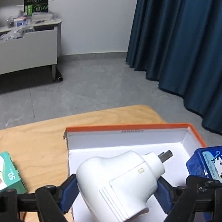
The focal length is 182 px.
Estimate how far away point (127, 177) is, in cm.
12.2
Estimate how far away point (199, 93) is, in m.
1.110
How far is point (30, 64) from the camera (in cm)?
99.2
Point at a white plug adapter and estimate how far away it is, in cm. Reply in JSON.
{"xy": [120, 190], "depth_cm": 11.6}
